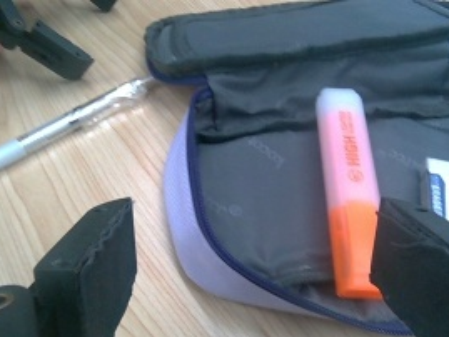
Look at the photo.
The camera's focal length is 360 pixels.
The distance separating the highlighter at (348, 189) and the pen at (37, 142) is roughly 6.9 inches.
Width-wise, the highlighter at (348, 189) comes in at 1.0 inches.
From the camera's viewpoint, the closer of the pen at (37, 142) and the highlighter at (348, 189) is the highlighter.
